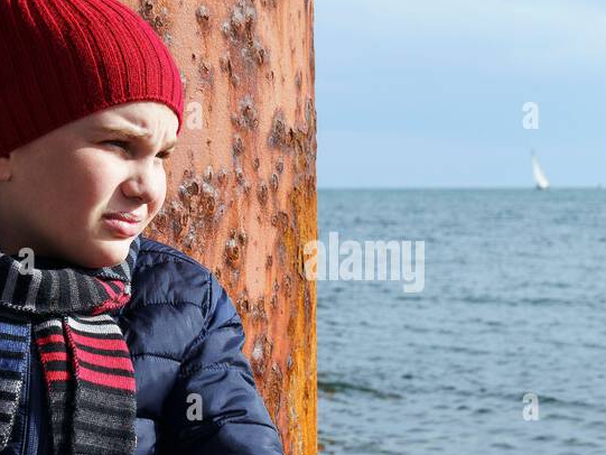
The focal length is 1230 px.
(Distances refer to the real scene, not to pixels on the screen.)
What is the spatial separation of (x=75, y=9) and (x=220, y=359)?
74 centimetres

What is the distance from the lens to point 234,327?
264 centimetres

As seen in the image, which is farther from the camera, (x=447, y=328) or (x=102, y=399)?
(x=447, y=328)

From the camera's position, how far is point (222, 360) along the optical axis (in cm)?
252

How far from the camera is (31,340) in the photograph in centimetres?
232

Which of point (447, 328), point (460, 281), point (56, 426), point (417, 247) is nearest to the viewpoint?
point (56, 426)

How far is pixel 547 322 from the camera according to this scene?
20.9 m

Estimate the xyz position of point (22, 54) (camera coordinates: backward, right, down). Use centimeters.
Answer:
(-237, -52, -32)

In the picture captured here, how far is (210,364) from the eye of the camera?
2495mm

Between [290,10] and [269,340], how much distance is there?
2.83ft

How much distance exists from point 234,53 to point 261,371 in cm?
79

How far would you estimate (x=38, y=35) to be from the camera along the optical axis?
237 cm

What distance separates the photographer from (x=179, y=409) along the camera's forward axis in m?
2.46

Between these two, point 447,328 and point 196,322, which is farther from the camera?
point 447,328

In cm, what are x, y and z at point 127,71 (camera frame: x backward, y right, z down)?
(-236, -33, -29)

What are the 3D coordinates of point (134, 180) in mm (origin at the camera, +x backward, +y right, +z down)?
(-2371, -318, -87)

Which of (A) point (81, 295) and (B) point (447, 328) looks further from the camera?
(B) point (447, 328)

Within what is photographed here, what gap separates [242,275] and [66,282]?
0.79 metres

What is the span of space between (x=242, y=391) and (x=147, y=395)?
204 mm

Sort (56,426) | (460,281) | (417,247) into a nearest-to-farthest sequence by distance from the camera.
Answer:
1. (56,426)
2. (460,281)
3. (417,247)

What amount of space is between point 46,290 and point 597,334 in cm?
1722

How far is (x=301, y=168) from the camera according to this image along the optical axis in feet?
10.9

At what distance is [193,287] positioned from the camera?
257cm
